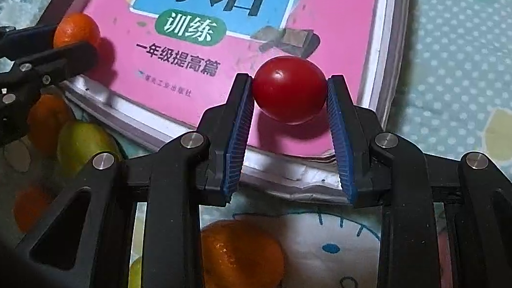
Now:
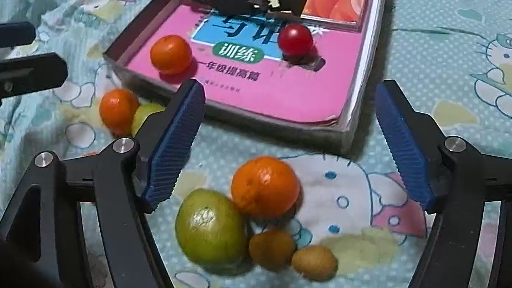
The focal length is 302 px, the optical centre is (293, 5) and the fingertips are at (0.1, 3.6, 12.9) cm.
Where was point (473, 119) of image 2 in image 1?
out of view
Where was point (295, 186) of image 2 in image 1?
[276, 262]
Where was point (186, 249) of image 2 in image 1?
out of view
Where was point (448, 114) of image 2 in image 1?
[505, 132]
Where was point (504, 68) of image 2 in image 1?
out of view
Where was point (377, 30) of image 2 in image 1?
out of view
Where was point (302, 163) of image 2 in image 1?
[288, 227]
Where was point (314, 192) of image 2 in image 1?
[308, 271]
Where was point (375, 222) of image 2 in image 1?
out of view
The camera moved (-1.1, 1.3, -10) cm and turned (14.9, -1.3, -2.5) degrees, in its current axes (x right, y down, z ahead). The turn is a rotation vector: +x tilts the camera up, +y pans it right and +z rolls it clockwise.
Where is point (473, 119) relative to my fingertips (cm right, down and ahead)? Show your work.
Same point in image 1: out of view, so can't triangulate
Estimated depth: about 17.5 cm
Right of the camera: about 12.8 cm
Down from the camera: about 8.1 cm
Offset = (right, down, depth) - fingertips = (12.8, 8.1, 17.5) - (0.1, 3.6, 12.9) = (12.7, 4.5, 4.6) cm
Between the fingers? no
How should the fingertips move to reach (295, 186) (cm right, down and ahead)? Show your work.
Same point in image 1: (276, 262)
Lens distortion: too large to triangulate
Estimated depth: about 15.2 cm
Right of the camera: about 0.1 cm
Down from the camera: about 10.5 cm
Offset = (right, down, depth) - fingertips = (0.1, 10.5, 15.2) - (0.1, 3.6, 12.9) = (0.0, 6.9, 2.3) cm
Between the fingers? no
